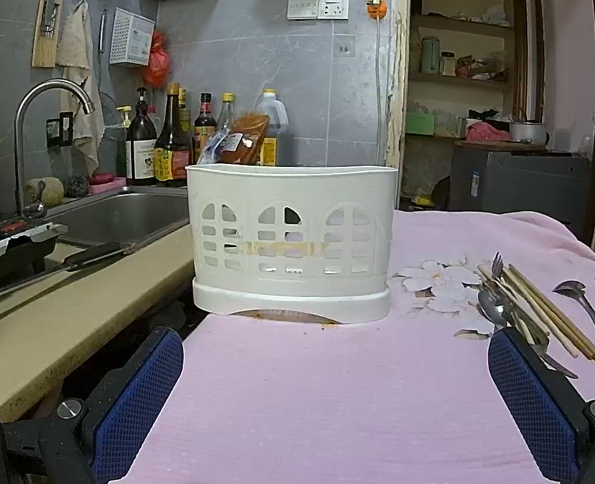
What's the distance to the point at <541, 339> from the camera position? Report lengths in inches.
10.3 inches

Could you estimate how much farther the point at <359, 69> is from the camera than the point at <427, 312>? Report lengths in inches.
22.5 inches

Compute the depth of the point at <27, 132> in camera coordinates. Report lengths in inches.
24.9 inches

